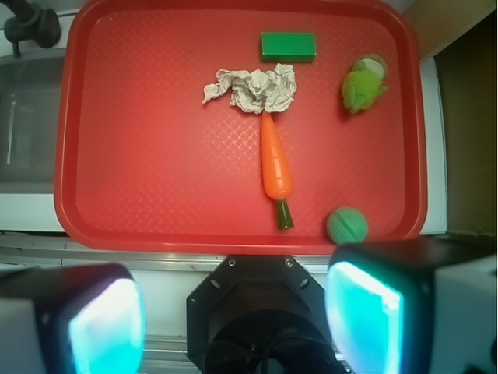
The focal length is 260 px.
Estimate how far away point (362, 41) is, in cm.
29.9
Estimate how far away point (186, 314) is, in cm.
25.9
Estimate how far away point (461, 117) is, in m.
0.273
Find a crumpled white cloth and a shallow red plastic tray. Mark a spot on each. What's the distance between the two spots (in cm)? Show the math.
Crumpled white cloth: at (254, 89), depth ≈ 26.3 cm
Shallow red plastic tray: at (156, 195), depth ≈ 28.5 cm
Offset across the image ≈ 15.3 cm
Depth offset = 28.5 - 26.3 = 2.2 cm
Total distance = sqrt(offset across the image^2 + depth offset^2) = sqrt(15.3^2 + 2.2^2) = 15.5 cm
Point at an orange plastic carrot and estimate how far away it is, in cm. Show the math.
Location: (275, 164)
Edge pixels: (268, 113), (283, 229)
Apparent span = sqrt((283 - 268)^2 + (229 - 113)^2) = 117 px
Physical span ≈ 12.5 cm
Depth = focal length * physical span / apparent span = 260 * 12.5 / 117 = 27.8 cm
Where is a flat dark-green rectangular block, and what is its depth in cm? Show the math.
Location: (288, 46)
Edge pixels: (261, 47), (315, 47)
Apparent span = 315 - 261 = 54 px
Physical span ≈ 6.2 cm
Depth = focal length * physical span / apparent span = 260 * 6.2 / 54 = 29.9 cm
